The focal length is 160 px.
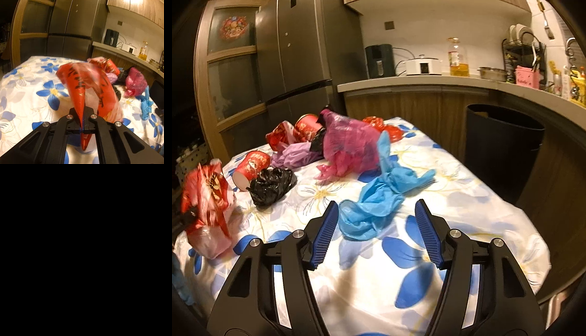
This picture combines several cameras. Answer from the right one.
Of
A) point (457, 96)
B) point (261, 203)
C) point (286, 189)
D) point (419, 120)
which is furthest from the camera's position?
point (419, 120)

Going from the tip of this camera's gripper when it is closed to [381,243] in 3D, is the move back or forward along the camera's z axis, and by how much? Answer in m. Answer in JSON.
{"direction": "forward", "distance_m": 0.023}

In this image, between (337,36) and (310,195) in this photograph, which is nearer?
(310,195)

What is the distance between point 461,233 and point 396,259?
8.9 cm

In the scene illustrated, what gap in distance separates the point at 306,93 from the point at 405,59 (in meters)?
0.88

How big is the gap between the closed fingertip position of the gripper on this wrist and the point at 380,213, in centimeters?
3.7

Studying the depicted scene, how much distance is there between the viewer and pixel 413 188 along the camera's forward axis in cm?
21.2

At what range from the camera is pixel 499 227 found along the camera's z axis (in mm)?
130

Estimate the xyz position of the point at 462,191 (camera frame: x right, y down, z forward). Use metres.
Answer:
(0.121, 0.038, 0.200)

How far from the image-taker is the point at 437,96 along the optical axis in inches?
30.65

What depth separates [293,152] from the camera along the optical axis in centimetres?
27.2

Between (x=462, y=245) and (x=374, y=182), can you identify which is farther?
(x=374, y=182)

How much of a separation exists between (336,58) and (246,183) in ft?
3.16

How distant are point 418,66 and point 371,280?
114.1 centimetres

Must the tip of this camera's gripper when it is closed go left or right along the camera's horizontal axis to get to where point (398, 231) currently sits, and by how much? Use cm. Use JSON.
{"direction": "right", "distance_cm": 2.3}

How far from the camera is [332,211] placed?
105 mm

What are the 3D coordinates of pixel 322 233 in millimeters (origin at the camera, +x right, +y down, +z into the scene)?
(-32, 40, 81)

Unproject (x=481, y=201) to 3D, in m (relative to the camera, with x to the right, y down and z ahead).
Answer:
(0.141, 0.050, 0.174)

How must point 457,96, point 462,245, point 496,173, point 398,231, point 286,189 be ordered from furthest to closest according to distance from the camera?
point 457,96
point 496,173
point 286,189
point 398,231
point 462,245

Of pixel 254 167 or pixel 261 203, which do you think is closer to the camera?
pixel 261 203

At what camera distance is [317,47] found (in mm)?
679

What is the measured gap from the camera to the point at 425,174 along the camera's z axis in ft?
0.71

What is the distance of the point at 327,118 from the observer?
221mm

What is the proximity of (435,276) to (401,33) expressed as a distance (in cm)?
156.4

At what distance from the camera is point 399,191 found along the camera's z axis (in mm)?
200

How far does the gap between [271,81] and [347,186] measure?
122.2 cm

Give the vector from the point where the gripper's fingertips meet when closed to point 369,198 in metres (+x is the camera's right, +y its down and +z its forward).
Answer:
(-0.010, 0.006, 0.061)
